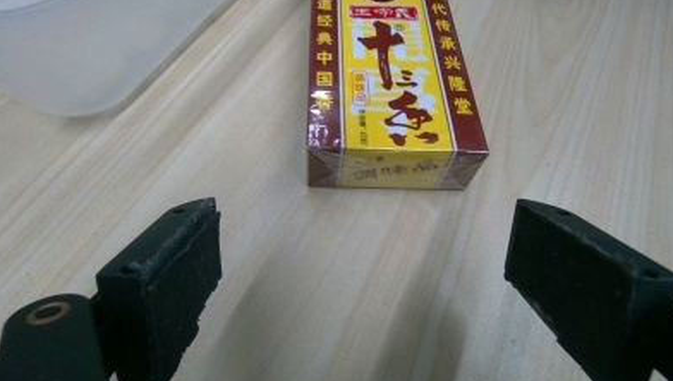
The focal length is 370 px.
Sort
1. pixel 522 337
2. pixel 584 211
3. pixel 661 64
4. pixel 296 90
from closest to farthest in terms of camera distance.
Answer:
pixel 522 337
pixel 584 211
pixel 296 90
pixel 661 64

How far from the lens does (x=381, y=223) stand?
13.3cm

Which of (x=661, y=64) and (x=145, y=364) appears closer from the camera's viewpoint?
(x=145, y=364)

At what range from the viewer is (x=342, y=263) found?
124 mm

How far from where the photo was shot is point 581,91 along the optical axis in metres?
0.173

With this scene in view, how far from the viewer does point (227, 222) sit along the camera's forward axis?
129mm

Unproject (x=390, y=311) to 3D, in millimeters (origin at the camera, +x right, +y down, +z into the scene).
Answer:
(17, 38, 117)

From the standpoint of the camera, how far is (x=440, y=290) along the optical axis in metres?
0.122

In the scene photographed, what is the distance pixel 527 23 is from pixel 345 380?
19.5cm

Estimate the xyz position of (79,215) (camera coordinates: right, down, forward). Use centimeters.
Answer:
(-8.9, 0.9, 12.7)

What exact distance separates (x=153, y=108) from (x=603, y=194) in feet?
0.599

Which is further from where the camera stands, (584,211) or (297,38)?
(297,38)

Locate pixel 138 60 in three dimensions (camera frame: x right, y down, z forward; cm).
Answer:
(-7.6, -5.0, 14.1)

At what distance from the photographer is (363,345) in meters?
0.112

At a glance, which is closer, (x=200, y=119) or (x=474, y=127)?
(x=474, y=127)

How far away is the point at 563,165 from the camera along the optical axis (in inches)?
5.95

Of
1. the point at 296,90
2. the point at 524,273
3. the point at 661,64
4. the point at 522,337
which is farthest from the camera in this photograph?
the point at 661,64

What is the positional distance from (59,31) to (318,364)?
12.4 cm

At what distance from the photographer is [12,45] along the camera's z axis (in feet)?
0.354

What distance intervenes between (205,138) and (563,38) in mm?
183

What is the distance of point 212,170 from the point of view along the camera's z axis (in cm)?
13.9

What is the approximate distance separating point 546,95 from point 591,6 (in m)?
0.083

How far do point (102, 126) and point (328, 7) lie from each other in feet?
0.336
